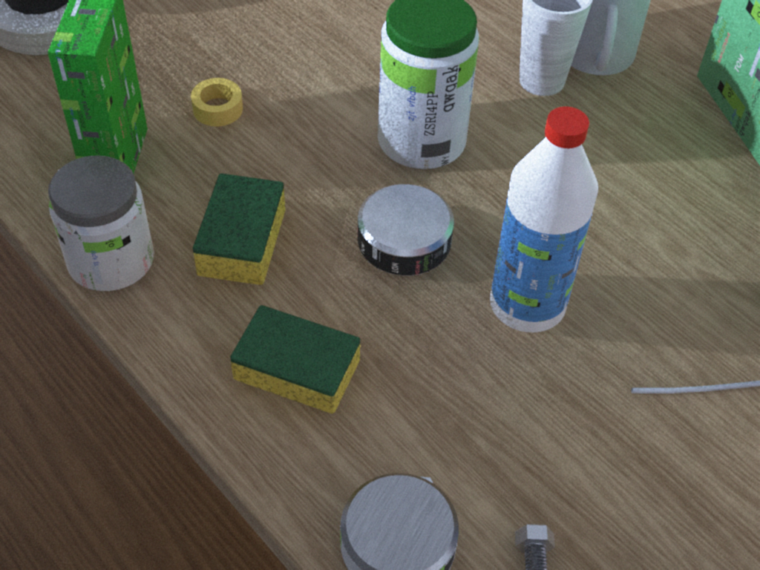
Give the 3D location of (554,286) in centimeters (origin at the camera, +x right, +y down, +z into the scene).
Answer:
(14.1, 0.2, 88.4)

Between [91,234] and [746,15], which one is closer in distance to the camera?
[91,234]

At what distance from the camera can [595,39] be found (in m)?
1.10

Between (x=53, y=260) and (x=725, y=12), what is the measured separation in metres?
0.68

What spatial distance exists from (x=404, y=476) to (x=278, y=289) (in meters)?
0.23

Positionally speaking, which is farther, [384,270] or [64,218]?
[384,270]

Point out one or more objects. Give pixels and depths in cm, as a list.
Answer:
- can (405,229): 95.2 cm
- bottle (545,226): 82.5 cm

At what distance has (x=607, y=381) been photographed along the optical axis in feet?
2.96

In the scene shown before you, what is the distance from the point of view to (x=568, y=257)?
2.820ft

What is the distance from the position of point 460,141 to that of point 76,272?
0.37m

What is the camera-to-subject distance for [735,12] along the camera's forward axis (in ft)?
3.43

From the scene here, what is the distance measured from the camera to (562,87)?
1118 mm

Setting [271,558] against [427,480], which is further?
[271,558]

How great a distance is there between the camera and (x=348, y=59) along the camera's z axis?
3.744ft

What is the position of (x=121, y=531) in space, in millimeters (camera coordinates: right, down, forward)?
(-404, 385, 1709)

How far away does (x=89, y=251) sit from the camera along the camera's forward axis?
35.31 inches

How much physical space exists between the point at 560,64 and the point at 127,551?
104.4 cm

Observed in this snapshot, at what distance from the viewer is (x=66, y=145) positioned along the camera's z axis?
1053 millimetres
